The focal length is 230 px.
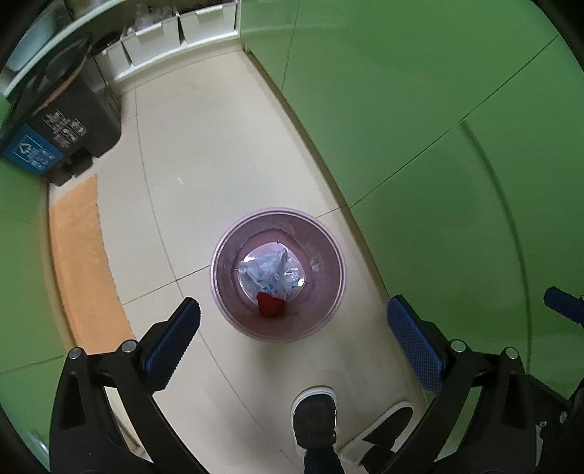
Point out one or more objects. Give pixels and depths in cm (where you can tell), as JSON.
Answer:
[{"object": "round pink trash bin", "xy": [324, 287], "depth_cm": 40.6}, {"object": "orange mat", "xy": [84, 263]}, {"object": "blue label", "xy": [33, 149]}]

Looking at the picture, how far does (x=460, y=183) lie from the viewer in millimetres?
215

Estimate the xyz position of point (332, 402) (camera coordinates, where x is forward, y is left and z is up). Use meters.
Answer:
(0.459, -0.106, -0.434)

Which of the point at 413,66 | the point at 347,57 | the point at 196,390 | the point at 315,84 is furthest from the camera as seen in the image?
the point at 196,390

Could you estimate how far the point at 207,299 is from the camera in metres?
0.50

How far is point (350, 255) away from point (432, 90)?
1.464 feet

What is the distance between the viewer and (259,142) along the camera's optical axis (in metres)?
0.59

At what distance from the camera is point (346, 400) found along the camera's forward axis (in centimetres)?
49.3

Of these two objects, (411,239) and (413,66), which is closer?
(413,66)

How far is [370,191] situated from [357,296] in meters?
0.28

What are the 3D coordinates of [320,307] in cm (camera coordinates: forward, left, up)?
(37.8, -5.1, -12.5)

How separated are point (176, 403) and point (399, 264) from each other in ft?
2.19

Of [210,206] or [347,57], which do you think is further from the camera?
[210,206]

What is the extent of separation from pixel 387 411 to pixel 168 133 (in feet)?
3.60

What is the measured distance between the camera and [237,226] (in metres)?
0.33

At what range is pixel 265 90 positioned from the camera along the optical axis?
2.077ft

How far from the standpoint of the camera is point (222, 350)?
47.8 centimetres

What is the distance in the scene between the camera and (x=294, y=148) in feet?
1.98
